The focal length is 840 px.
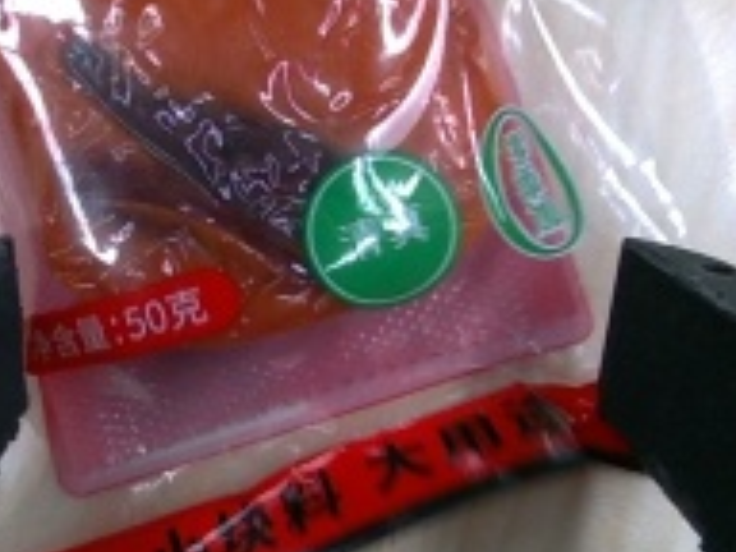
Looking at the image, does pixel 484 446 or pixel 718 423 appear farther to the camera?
pixel 484 446

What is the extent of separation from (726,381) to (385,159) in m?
0.04

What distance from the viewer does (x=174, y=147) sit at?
0.258ft

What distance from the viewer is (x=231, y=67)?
80mm

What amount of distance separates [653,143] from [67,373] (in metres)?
0.09

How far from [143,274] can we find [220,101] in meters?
0.02

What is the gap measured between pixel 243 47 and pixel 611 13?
0.07m

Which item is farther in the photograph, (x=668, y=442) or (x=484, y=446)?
(x=484, y=446)

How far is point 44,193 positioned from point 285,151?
2.5 centimetres

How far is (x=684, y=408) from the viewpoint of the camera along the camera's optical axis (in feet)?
0.28

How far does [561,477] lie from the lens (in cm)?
11.5

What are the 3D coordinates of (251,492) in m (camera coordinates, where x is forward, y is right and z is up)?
(0.107, -0.015, -0.028)

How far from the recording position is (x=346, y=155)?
0.09 metres

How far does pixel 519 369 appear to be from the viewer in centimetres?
11.3

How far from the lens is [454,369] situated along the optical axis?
0.361ft

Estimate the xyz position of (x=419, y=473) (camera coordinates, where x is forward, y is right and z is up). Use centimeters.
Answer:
(10.8, 0.6, -2.5)

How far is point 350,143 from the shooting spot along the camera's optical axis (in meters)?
0.09

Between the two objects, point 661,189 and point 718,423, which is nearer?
point 718,423

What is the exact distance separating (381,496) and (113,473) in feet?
0.11

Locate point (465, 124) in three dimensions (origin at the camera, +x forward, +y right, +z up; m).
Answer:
(0.096, 0.011, 0.017)

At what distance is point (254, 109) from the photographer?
0.261 ft
